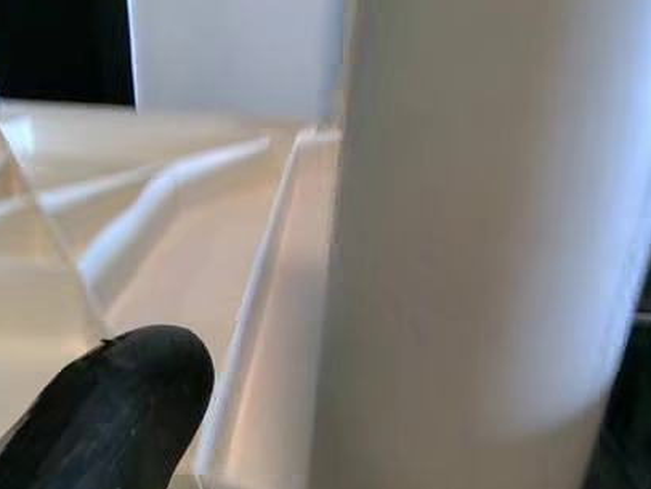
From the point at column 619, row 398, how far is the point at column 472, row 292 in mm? Roughly 30 mm.
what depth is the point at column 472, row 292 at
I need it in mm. Its depth is about 62 mm.
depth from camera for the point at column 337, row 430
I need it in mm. Roughly 73 mm.
